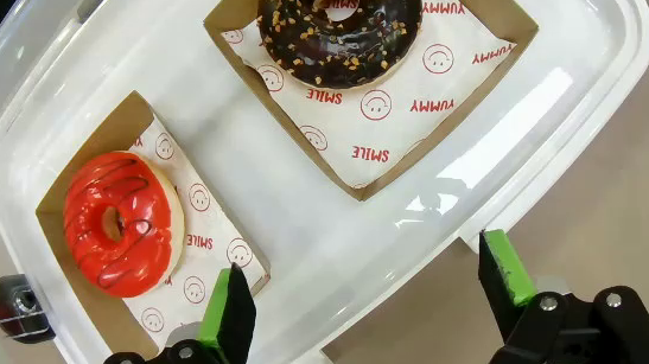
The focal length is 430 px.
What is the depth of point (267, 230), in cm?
24.8
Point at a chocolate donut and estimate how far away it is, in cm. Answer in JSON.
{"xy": [344, 53], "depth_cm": 21.5}
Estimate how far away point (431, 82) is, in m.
0.233
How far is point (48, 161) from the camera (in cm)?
29.7
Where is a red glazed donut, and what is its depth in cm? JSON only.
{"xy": [122, 214], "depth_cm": 23.6}
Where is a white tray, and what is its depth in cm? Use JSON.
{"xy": [341, 254], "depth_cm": 23.4}
